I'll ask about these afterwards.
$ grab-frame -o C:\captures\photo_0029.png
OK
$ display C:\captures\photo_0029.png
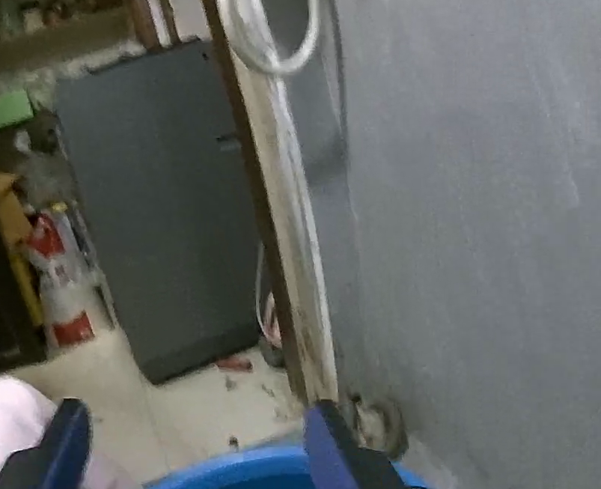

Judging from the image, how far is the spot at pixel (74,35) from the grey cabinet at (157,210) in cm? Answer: Approx. 117.1 cm.
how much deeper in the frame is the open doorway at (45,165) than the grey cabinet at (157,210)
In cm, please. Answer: Approx. 39.2 cm.
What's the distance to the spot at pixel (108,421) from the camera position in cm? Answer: Approx. 106.1 cm.
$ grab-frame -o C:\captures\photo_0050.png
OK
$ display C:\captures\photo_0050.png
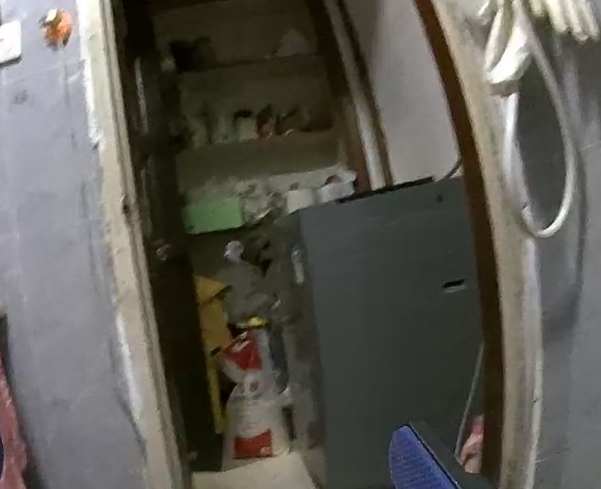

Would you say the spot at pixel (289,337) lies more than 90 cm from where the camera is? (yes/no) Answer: Yes.
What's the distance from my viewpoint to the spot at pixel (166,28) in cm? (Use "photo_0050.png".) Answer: Approx. 200.6 cm.
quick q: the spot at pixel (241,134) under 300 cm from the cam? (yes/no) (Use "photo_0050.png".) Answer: Yes.
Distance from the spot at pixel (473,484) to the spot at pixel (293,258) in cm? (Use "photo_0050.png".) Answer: Approx. 118.3 cm.
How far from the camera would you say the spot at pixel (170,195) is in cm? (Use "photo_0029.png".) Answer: Approx. 109.5 cm.
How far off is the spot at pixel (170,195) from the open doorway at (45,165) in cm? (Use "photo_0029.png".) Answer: Approx. 73.1 cm.
